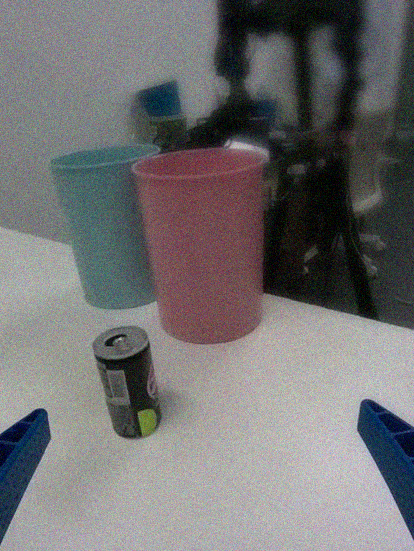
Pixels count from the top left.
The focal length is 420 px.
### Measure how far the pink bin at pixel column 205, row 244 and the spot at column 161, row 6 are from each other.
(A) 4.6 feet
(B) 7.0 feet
(B) 7.0 feet

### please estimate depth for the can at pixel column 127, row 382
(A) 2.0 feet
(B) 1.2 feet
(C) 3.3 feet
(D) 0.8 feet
(B) 1.2 feet

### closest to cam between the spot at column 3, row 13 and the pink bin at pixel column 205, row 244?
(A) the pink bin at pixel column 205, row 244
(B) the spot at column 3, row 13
(A) the pink bin at pixel column 205, row 244

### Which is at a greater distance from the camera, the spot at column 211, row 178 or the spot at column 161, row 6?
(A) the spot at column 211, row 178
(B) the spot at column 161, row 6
(B) the spot at column 161, row 6

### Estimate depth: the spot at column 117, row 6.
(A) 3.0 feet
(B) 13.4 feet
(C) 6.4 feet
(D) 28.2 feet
(C) 6.4 feet

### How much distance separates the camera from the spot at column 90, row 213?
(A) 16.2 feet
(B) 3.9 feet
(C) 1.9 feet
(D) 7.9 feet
(C) 1.9 feet

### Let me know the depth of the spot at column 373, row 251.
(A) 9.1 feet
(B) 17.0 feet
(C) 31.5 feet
(A) 9.1 feet

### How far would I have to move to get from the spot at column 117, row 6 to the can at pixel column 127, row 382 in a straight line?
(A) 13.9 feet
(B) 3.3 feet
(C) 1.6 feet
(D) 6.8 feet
(D) 6.8 feet

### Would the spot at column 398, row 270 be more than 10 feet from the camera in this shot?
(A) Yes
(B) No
(B) No

